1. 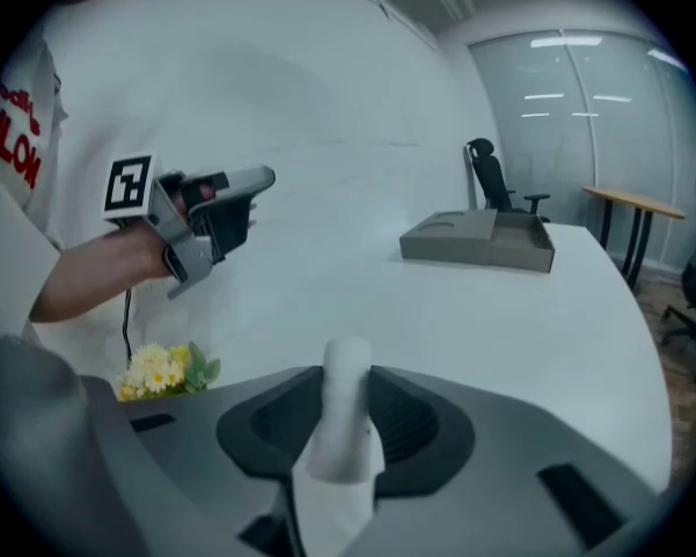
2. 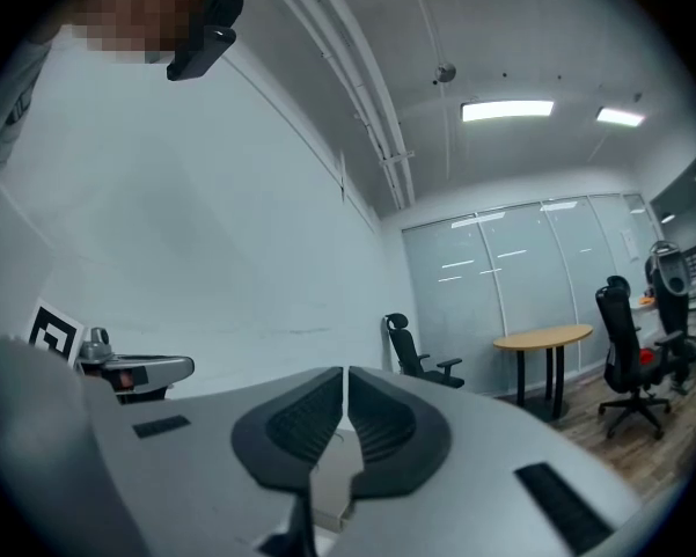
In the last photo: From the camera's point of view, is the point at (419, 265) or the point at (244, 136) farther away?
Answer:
The point at (419, 265).
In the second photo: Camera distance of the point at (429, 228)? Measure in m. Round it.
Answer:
2.18 meters.
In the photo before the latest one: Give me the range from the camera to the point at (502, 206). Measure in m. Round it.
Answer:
1.11 meters.
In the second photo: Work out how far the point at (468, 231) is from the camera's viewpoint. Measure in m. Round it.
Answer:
1.94 meters.
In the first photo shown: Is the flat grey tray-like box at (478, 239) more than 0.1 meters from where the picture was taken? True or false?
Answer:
True.
